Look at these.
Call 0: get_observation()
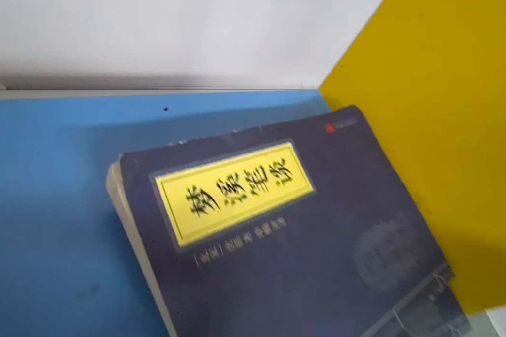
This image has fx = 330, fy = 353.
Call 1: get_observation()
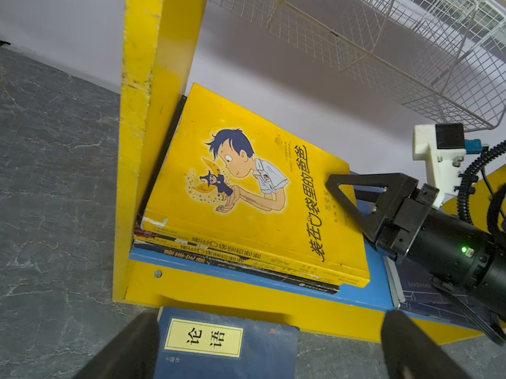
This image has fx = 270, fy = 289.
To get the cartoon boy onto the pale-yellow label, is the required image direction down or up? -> down
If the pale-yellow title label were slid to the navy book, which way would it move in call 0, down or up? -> down
